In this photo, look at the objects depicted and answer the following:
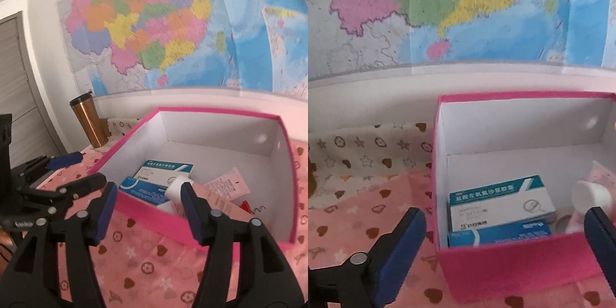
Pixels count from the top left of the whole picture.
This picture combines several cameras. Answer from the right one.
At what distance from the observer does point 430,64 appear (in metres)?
0.341

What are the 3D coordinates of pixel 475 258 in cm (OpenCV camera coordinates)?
(0.7, 6.7, 14.2)

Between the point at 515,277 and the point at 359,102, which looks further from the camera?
the point at 359,102

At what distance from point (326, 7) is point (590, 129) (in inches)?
19.72

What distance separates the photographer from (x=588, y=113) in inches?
13.68

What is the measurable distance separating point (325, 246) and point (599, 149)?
0.458m

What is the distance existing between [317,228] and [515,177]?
0.296m

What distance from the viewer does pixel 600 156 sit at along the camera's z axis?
35.7 cm

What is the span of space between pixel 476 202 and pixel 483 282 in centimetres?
11.4

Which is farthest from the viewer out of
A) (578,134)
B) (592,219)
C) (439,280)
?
(578,134)

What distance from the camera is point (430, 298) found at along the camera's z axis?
20.2 cm

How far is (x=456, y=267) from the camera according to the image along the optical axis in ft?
0.484

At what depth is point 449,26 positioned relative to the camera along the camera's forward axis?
0.309m

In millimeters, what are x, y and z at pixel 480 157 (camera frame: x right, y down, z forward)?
(29, 6, 377)

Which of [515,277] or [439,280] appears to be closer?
[515,277]

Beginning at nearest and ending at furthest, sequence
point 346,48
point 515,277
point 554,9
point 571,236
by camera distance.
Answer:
1. point 571,236
2. point 515,277
3. point 554,9
4. point 346,48

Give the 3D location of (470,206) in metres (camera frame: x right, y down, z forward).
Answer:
(0.009, 0.061, 0.269)

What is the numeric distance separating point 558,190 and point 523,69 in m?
0.194

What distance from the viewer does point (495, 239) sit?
0.224 meters

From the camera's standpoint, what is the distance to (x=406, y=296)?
0.666 ft

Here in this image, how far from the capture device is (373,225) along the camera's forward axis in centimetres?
28.2

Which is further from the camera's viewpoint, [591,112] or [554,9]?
[591,112]

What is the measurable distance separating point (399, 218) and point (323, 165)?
0.211m
